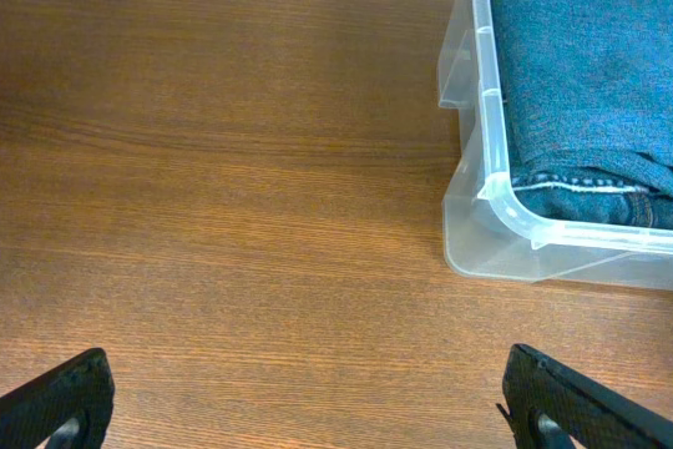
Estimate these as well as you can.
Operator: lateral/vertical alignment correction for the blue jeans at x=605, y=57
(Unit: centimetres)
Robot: right: 18.8, up: 5.6
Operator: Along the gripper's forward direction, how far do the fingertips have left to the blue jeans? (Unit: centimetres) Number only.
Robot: 20.7
